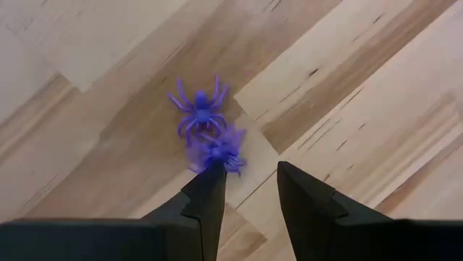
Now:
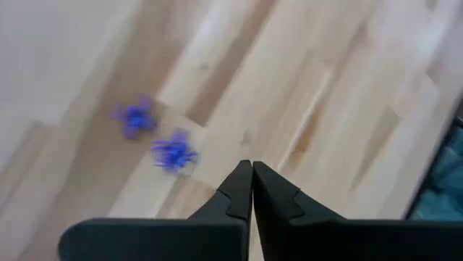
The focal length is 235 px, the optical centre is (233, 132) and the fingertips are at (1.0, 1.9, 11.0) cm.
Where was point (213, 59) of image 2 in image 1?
[332, 62]
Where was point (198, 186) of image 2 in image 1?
[241, 225]
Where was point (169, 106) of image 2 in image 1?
[246, 114]
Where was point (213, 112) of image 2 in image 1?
[297, 140]
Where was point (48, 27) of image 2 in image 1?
out of view
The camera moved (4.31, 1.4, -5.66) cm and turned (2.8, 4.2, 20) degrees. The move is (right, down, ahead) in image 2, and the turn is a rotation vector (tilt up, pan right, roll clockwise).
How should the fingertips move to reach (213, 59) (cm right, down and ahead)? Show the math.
In image 1: (332, 62)
Lens distortion: small
With the camera's turn undone = (332, 62) rotated by (-2.8, -4.2, -20) degrees = (285, 50)
Shift in x = 285 - 213 = 72 px
Pixels from centre = 285 - 233 = 52 px
Depth = (focal length · move right - pixels from centre · move ahead) / shift = (235 · 4.31 - 52 · (-5.66)) / 72 = (1012.85 - (-294.32)) / 72 = 1307.17 / 72 = 18.2 cm
Right of the camera = (x - centre x) · depth / focal length = (213 - 233) · 18.2 / 235 = -1.5 cm
Down from the camera = (y - centre y) · depth / focal length = (59 - 132) · 18.2 / 235 = -5.7 cm
Offset = (right, down, depth) - fingertips = (-1.5, -5.7, 18.2) - (1.0, 1.9, 11.0) = (-2.5, -7.6, 7.2) cm
If I closed now, would that point be between the fingertips? no
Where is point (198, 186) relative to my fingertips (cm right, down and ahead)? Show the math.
In image 1: (241, 225)
Lens distortion: small
With the camera's turn undone = (241, 225) rotated by (-2.8, -4.2, -20) degrees = (258, 232)
Shift in x = 258 - 198 = 60 px
Pixels from centre = 258 - 233 = 25 px
Depth = (focal length · move right - pixels from centre · move ahead) / shift = (235 · 4.31 - 25 · (-5.66)) / 60 = (1012.85 - (-141.5)) / 60 = 1154.35 / 60 = 19.2 cm
Right of the camera = (x - centre x) · depth / focal length = (198 - 233) · 19.2 / 235 = -2.9 cm
Down from the camera = (y - centre y) · depth / focal length = (186 - 132) · 19.2 / 235 = 4.4 cm
Offset = (right, down, depth) - fingertips = (-2.9, 4.4, 19.2) - (1.0, 1.9, 11.0) = (-3.9, 2.5, 8.2) cm
If I closed now, would that point be between the fingertips? no
